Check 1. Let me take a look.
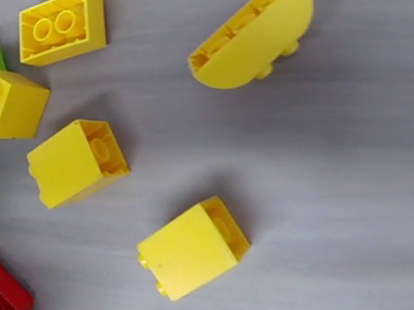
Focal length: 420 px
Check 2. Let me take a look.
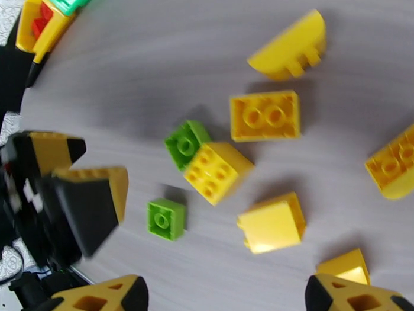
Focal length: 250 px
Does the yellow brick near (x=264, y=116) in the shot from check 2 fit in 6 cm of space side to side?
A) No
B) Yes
B
